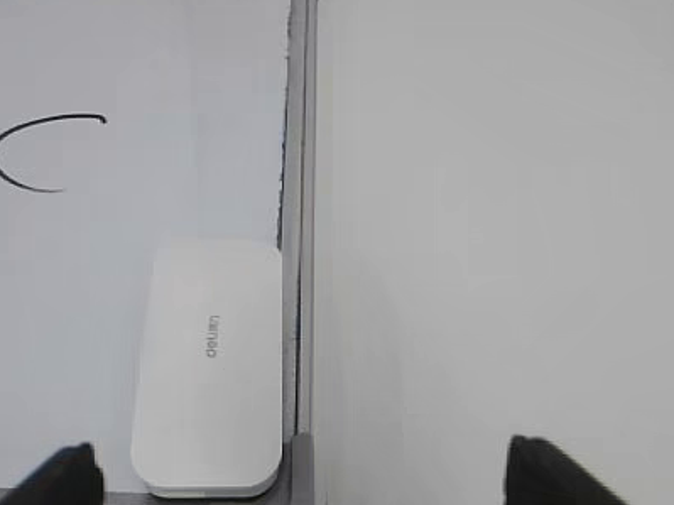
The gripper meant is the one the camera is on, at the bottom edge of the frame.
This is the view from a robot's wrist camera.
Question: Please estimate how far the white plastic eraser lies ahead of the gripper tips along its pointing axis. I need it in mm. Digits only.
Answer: 232

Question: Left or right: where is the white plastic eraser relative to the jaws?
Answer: left

